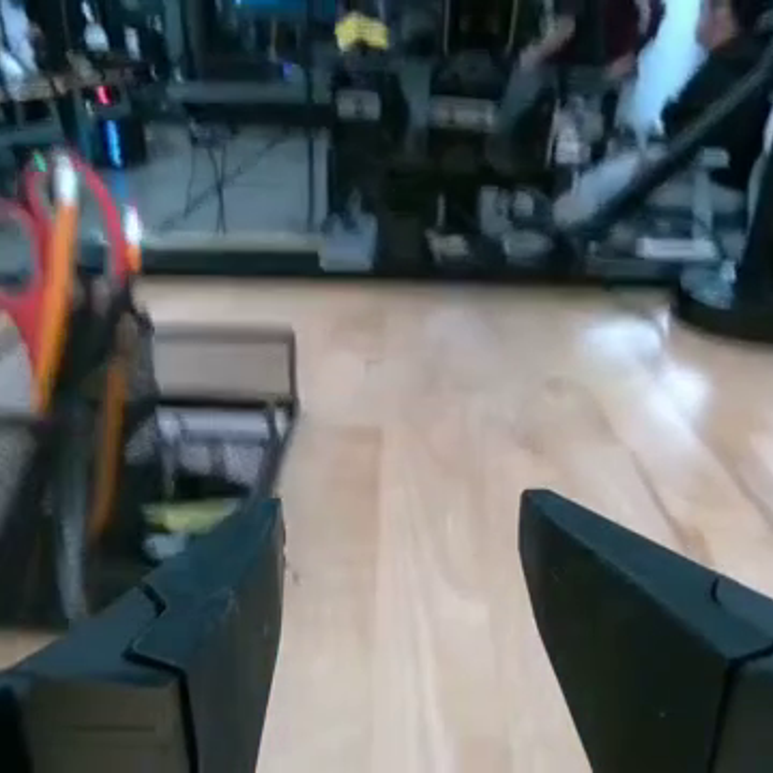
Counting only the direction the gripper points, the organizer at pixel (89, 494) is ahead of the jaw tips by 15.1 cm.
Relative to the end effector, the organizer at pixel (89, 494) falls on the left.
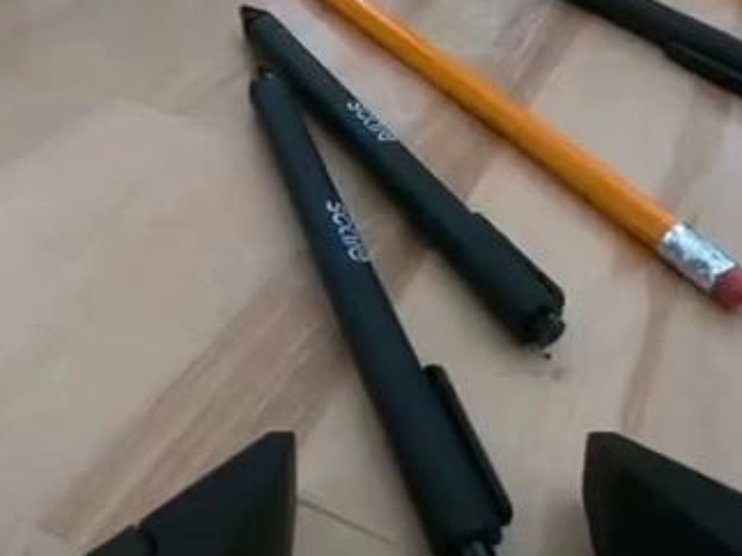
Counting only the direction the gripper points, the orange pencil at pixel (524, 127) is ahead of the jaw tips by 8.4 cm.
Relative to the end effector, the orange pencil at pixel (524, 127) falls on the right.
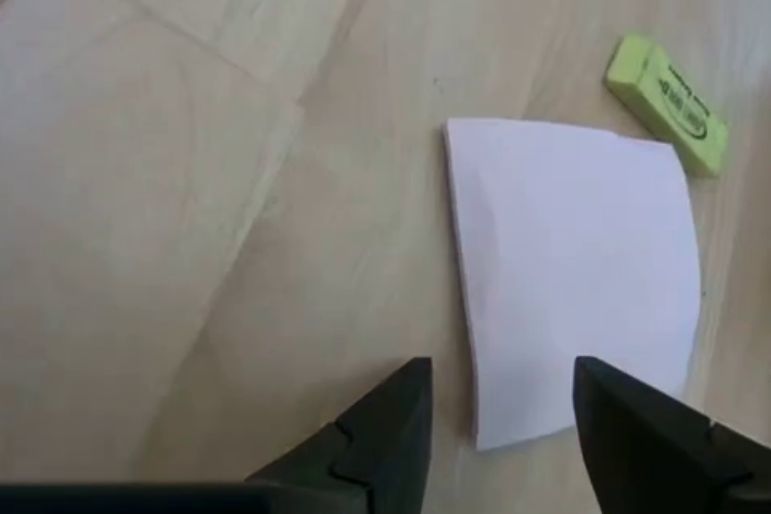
Counting only the direction the gripper points, the yellow-green clip at pixel (664, 104) is ahead of the jaw tips by 6.6 cm.
Relative to the end effector, the yellow-green clip at pixel (664, 104) falls on the right.
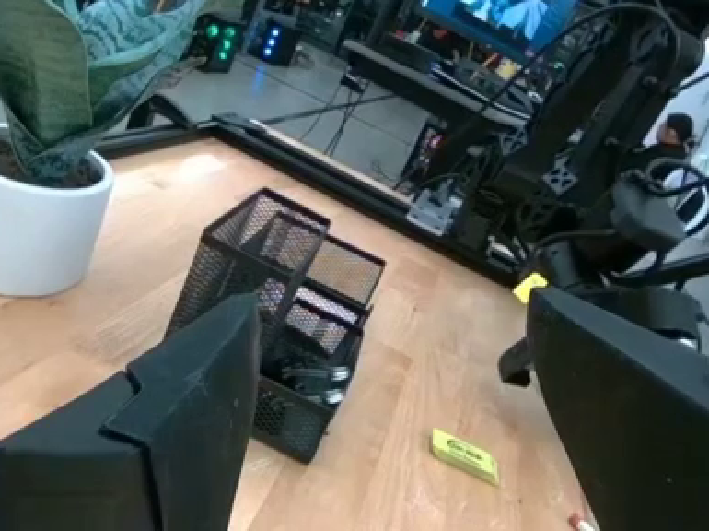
Counting only the direction the gripper points, the organizer at pixel (275, 319) is ahead of the jaw tips by 18.4 cm.
Relative to the end effector, the pot at pixel (19, 209) falls on the left.
